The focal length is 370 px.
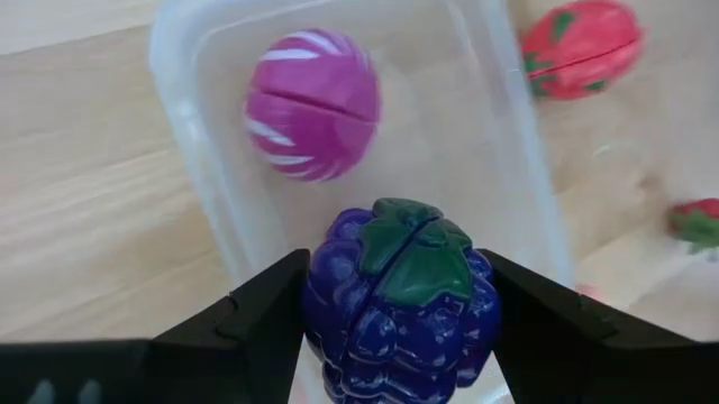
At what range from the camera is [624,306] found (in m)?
0.24

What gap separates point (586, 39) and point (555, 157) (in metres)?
0.07

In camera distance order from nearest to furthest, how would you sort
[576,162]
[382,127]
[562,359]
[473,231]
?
[562,359] < [382,127] < [473,231] < [576,162]

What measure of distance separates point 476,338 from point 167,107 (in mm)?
142

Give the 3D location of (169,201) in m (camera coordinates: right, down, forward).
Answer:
(-0.079, -0.002, 0.148)

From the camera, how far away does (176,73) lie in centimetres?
14.7

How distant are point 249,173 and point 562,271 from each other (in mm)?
191

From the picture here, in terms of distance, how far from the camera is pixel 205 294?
155 mm

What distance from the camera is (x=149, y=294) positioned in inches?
5.81

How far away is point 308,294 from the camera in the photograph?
0.08 meters

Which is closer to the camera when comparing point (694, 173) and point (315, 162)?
point (315, 162)

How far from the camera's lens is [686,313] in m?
0.27

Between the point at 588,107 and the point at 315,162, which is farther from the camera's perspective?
the point at 588,107

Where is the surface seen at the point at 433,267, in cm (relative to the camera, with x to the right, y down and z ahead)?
(1.4, 1.2, 7.3)

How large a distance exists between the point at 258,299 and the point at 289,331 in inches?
0.54

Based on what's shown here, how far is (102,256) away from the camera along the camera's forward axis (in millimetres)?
141

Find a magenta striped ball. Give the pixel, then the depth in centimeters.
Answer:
(312, 106), 11.9 centimeters

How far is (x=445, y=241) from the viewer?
0.256 ft
